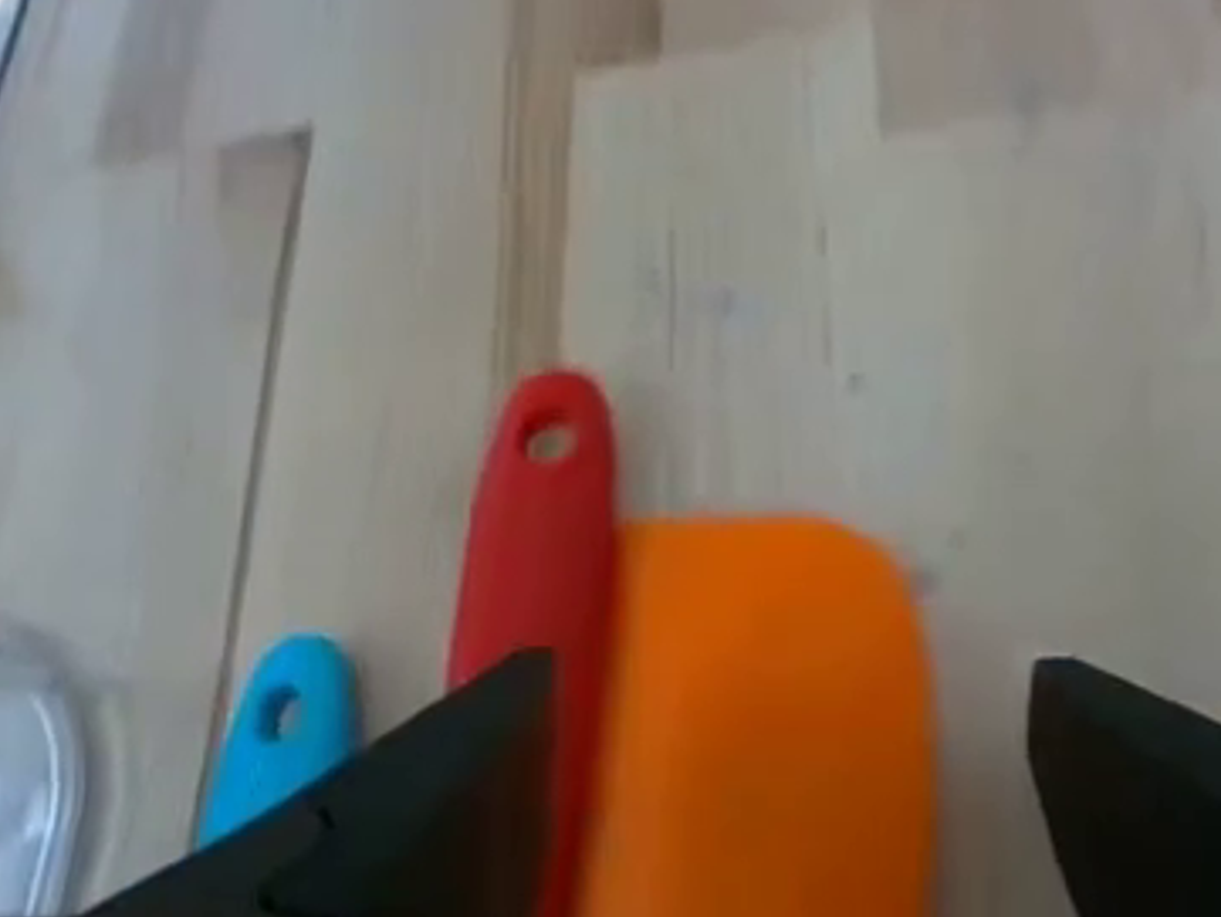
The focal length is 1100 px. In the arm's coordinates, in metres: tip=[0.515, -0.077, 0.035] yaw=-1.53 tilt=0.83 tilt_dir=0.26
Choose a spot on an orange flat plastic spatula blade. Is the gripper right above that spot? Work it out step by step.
Orange flat plastic spatula blade: at (749, 776)
Where the gripper would land: (808, 719)
Gap right in the image ≈ -0.006 m
Gap up in the image ≈ -0.006 m
Image right, in the arm's axes = (cos(yaw), sin(yaw)) = (cos(-1.53), sin(-1.53)) = (0.041, -0.999)
Image up, in the arm's axes = (-sin(yaw), cos(yaw)) = (0.999, 0.041)
Move = gap right · image right + gap up · image up = -0.006 · (0.041, -0.999) + (-0.006) · (0.999, 0.041) = (-0.006, 0.006) m
New position = tip + move = (0.515, -0.077) + (-0.006, 0.006) = (0.509, -0.071) m
Length of the move = √((-0.006)² + 0.006²) = 0.008 m
Lined up (within 0.02 m)? 0.008 < 0.02, so yes
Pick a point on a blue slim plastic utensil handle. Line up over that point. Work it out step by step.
Blue slim plastic utensil handle: at (282, 729)
Where the gripper would land: (808, 719)
Gap right in the image ≈ -0.066 m
Gap up in the image ≈ 0.005 m
Image right, in the arm's axes = (cos(yaw), sin(yaw)) = (cos(-1.53), sin(-1.53)) = (0.041, -0.999)
Image up, in the arm's axes = (-sin(yaw), cos(yaw)) = (0.999, 0.041)
Move = gap right · image right + gap up · image up = -0.066 · (0.041, -0.999) + 0.005 · (0.999, 0.041) = (0.002, 0.066) m
New position = tip + move = (0.515, -0.077) + (0.002, 0.066) = (0.517, -0.011) m
Length of the move = √(0.002² + 0.066²) = 0.066 m
Already lined up (within 0.02 m)? 0.066 ≥ 0.02, so no
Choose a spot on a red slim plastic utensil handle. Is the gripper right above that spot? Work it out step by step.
Red slim plastic utensil handle: at (525, 620)
Where the gripper would land: (808, 719)
Gap right in the image ≈ -0.031 m
Gap up in the image ≈ 0.013 m
Image right, in the arm's axes = (cos(yaw), sin(yaw)) = (cos(-1.53), sin(-1.53)) = (0.041, -0.999)
Image up, in the arm's axes = (-sin(yaw), cos(yaw)) = (0.999, 0.041)
Move = gap right · image right + gap up · image up = -0.031 · (0.041, -0.999) + 0.013 · (0.999, 0.041) = (0.012, 0.032) m
New position = tip + move = (0.515, -0.077) + (0.012, 0.032) = (0.527, -0.045) m
Length of the move = √(0.012² + 0.032²) = 0.034 m
Lined up (within 0.02 m)? 0.034 ≥ 0.02, so no
